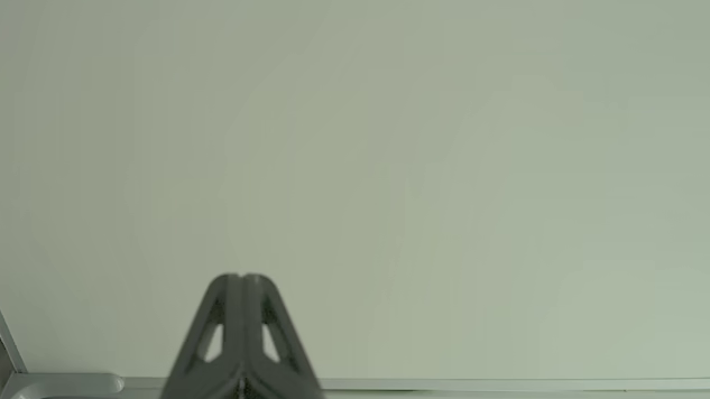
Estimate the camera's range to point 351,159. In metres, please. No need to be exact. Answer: About 0.69 m from the camera.
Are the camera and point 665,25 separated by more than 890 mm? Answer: no
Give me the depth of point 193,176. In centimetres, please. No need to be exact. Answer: Approximately 67 cm.
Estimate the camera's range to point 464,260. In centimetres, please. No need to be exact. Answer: Estimated at 75 cm.
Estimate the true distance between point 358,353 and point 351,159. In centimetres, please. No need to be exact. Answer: Best guess: 30 cm.
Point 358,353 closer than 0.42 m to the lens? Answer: no
